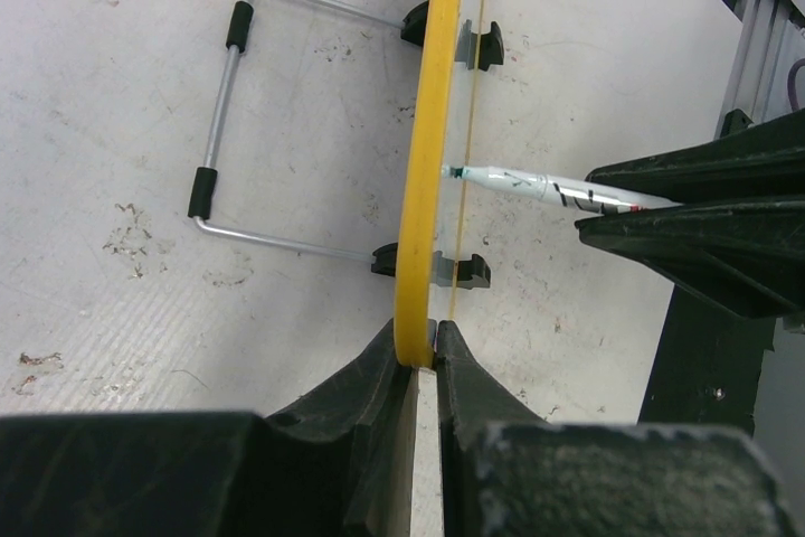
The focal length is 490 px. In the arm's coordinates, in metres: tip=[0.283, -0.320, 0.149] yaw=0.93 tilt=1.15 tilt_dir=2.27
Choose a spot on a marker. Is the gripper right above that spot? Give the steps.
Marker: at (587, 196)
Where the gripper would land: (321, 350)
Gap right in the picture ≈ 0.055 m
Gap up in the picture ≈ 0.047 m
Picture right, in the arm's axes = (cos(yaw), sin(yaw)) = (cos(0.93), sin(0.93)) = (0.598, 0.802)
Picture up, in the arm's axes = (-sin(yaw), cos(yaw)) = (-0.802, 0.598)
Move = gap right × picture right + gap up × picture up = 0.055 × (0.598, 0.802) + 0.047 × (-0.802, 0.598) = (-0.005, 0.072) m
New position = tip + move = (0.283, -0.320) + (-0.005, 0.072) = (0.278, -0.248) m
Distance to move = √((-0.005)² + 0.072²) = 0.072 m
Lined up (within 0.02 m)? 0.072 ≥ 0.02, so no
